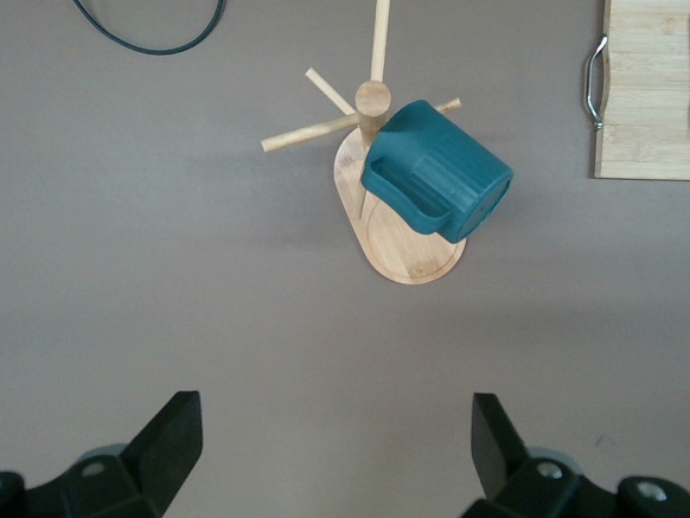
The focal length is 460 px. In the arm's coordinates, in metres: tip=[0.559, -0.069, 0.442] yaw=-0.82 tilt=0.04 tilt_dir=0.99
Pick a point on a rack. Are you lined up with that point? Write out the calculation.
Rack: pixel (409, 260)
Where the gripper would land: (362, 278)
Offset right in the picture ~ 0.062 m
Offset up in the picture ~ 0.024 m
Picture right, in the arm's axes = (cos(yaw), sin(yaw)) = (cos(-0.82), sin(-0.82)) = (0.682, -0.731)
Picture up, in the arm's axes = (-sin(yaw), cos(yaw)) = (0.731, 0.682)
Move = offset right * picture right + offset up * picture up = 0.062 * (0.682, -0.731) + 0.024 * (0.731, 0.682) = (0.060, -0.029) m
New position = tip + move = (0.559, -0.069) + (0.060, -0.029) = (0.619, -0.098) m
Distance to move = sqrt(0.060**2 + (-0.029)**2) = 0.067 m
Lined up (within 0.02 m)? 0.067 >= 0.02, so no
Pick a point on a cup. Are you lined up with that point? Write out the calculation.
Cup: pixel (439, 184)
Where the gripper would land: (362, 278)
Offset right in the picture ~ 0.064 m
Offset up in the picture ~ 0.099 m
Picture right, in the arm's axes = (cos(yaw), sin(yaw)) = (cos(-0.82), sin(-0.82)) = (0.682, -0.731)
Picture up, in the arm's axes = (-sin(yaw), cos(yaw)) = (0.731, 0.682)
Move = offset right * picture right + offset up * picture up = 0.064 * (0.682, -0.731) + 0.099 * (0.731, 0.682) = (0.116, 0.021) m
New position = tip + move = (0.559, -0.069) + (0.116, 0.021) = (0.675, -0.048) m
Distance to move = sqrt(0.116**2 + 0.021**2) = 0.118 m
Lined up (within 0.02 m)? 0.118 >= 0.02, so no
